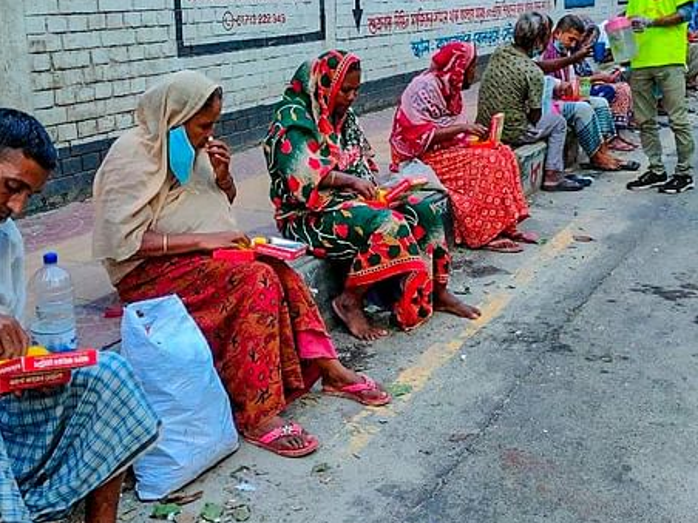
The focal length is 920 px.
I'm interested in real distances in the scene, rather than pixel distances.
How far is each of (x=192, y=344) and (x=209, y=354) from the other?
7 cm

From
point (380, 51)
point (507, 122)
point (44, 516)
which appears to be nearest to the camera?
point (44, 516)

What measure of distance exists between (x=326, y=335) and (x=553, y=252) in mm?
2612

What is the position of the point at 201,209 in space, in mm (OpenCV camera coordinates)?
(-586, -210, 3657)

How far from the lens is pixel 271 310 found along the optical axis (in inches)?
136

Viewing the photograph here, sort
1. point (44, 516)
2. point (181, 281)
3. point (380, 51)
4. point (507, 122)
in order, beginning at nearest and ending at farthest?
point (44, 516), point (181, 281), point (507, 122), point (380, 51)

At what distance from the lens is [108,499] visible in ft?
8.49

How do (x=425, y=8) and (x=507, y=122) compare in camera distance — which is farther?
(x=425, y=8)

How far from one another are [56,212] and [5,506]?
13.2ft

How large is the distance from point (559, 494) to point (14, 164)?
199cm

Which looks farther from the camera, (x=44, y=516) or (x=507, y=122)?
(x=507, y=122)

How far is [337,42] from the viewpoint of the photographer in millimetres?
9426

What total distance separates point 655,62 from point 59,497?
19.7ft

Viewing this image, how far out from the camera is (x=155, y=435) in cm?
254

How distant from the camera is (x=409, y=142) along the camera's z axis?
5847 millimetres

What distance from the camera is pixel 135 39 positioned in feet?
21.5

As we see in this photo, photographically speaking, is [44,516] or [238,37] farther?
[238,37]

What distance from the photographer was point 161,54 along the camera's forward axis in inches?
269

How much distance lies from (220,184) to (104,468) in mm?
1587

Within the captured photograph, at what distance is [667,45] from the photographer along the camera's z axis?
23.1 ft

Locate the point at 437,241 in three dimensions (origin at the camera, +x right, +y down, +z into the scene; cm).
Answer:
(46, -11, 475)

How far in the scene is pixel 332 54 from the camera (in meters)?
4.40

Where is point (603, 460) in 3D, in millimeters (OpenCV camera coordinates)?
(889, 693, 3304)
